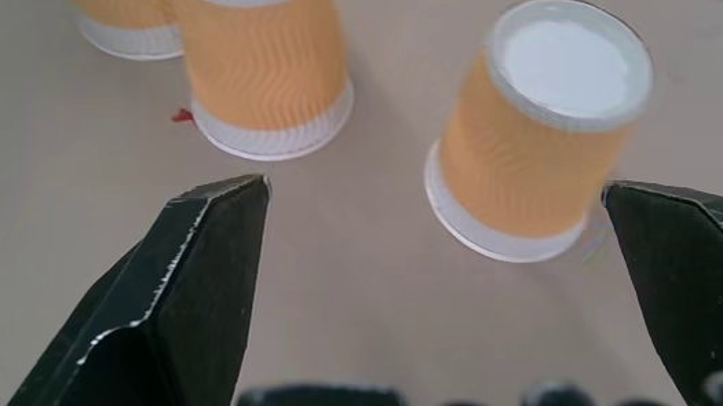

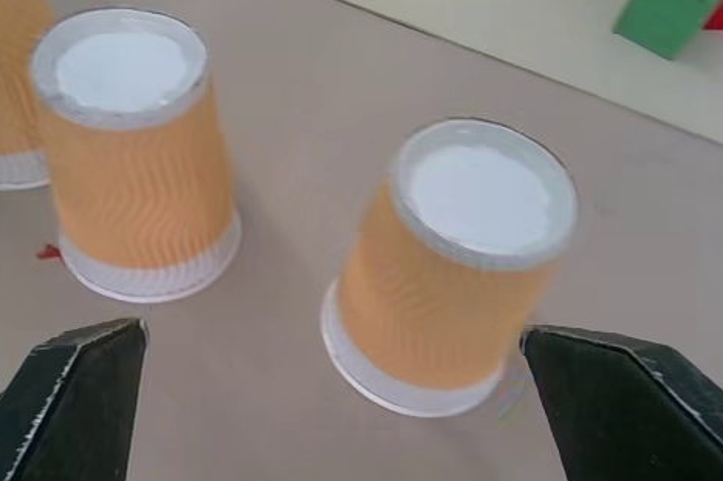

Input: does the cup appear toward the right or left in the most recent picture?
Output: right
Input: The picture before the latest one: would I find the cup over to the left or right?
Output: right
